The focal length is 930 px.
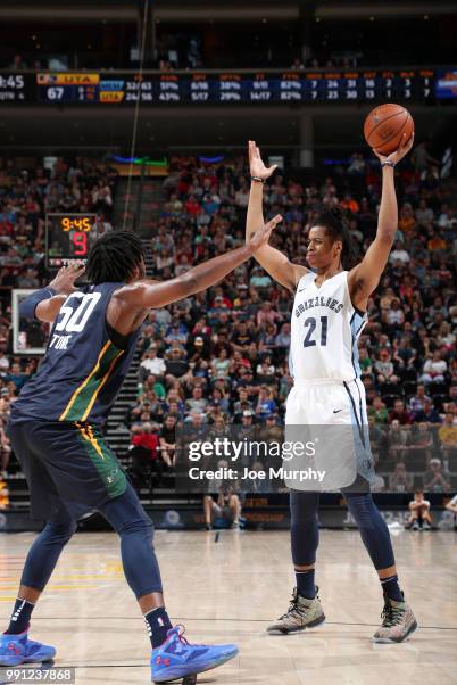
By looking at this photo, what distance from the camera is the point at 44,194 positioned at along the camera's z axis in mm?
23016

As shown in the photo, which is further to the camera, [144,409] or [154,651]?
[144,409]

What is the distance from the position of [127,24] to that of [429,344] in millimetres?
14149

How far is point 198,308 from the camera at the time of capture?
18125mm

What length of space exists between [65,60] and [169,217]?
801 centimetres

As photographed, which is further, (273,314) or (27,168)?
(27,168)

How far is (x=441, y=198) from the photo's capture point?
2286cm

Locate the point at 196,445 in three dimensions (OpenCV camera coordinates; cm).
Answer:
(-46, 147, 1331)

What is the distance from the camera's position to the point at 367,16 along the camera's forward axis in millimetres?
24844

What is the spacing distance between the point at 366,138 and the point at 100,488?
8.88ft

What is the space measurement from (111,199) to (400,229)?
23.5 ft

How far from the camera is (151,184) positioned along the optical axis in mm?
24562

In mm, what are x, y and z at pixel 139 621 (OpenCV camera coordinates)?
(-511, 1597, 5320)

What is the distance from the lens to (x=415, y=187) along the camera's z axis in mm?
23078

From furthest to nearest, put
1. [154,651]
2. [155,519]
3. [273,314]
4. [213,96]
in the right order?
[213,96] → [273,314] → [155,519] → [154,651]

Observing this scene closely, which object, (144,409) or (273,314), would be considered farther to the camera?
(273,314)

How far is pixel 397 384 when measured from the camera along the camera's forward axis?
1552cm

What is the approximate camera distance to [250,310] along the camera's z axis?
17859 millimetres

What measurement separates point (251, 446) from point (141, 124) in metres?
14.8

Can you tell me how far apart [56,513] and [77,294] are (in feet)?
3.31

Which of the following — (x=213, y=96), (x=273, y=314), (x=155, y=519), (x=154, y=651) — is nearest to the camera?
(x=154, y=651)

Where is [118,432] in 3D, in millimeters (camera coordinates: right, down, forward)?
(-1858, 1531, 15742)

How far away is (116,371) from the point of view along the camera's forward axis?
13.2 feet
